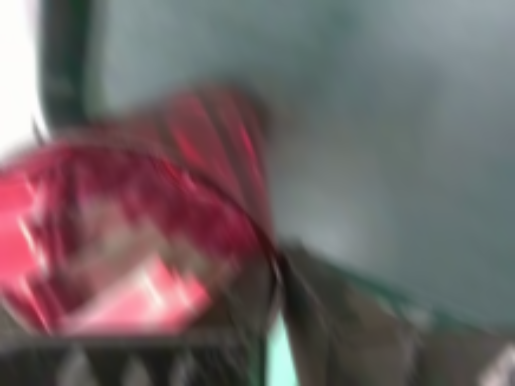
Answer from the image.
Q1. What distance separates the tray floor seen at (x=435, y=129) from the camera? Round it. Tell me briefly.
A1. Estimated at 18 cm.

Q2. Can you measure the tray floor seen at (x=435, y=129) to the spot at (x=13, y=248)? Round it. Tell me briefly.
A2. Just about 20 cm.

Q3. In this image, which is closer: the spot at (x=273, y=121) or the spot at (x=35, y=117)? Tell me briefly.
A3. The nearer one is the spot at (x=273, y=121).

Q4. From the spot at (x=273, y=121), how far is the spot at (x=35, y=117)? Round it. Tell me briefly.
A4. I get 17 cm.

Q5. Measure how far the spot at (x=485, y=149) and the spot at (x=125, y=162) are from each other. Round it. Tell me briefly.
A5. Looks like 18 cm.

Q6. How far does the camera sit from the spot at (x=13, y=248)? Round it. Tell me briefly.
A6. Depth: 11 cm.

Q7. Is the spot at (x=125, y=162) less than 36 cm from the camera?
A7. Yes.

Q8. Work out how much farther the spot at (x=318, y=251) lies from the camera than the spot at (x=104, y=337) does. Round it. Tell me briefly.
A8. My estimate is 20 cm.

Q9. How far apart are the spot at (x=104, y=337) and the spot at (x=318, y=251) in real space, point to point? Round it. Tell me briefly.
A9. Approximately 21 cm.

